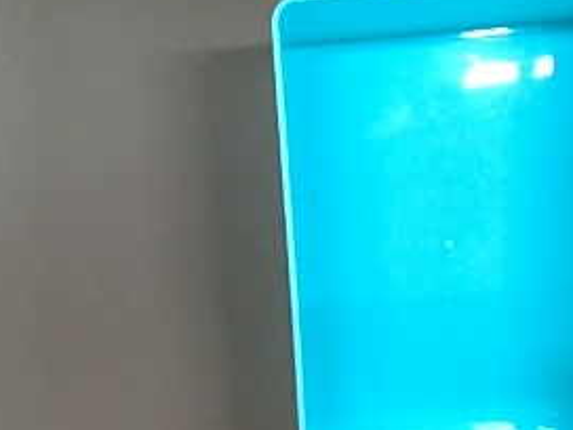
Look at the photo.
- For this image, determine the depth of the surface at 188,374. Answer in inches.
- approx. 23.1 in
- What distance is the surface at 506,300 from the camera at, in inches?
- approx. 23.9 in
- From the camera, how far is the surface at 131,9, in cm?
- approx. 57.7 cm
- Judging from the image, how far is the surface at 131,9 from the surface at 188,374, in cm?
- approx. 26.0 cm
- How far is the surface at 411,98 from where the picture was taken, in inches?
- approx. 23.5 in
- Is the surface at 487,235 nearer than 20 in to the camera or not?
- no
